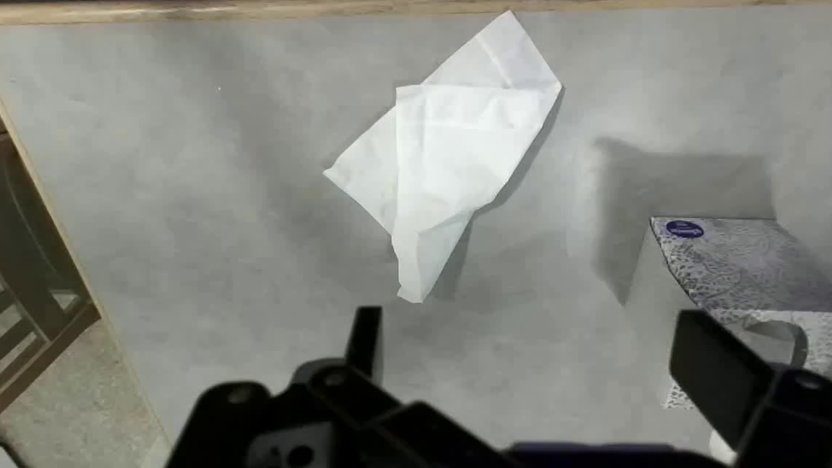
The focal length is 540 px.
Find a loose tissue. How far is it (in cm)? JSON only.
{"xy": [457, 149], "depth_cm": 45.9}
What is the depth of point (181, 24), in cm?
42.7
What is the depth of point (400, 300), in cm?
57.9
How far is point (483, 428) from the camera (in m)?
0.695
